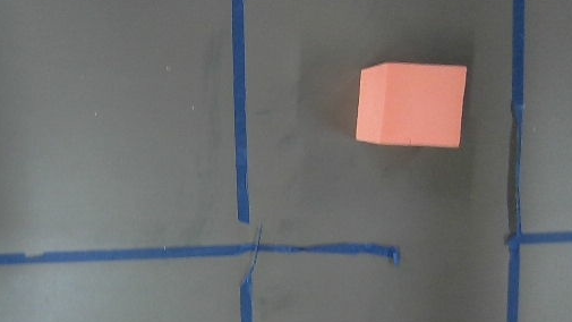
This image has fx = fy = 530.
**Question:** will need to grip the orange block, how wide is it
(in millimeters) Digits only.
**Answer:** 78

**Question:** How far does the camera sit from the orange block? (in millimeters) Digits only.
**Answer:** 385

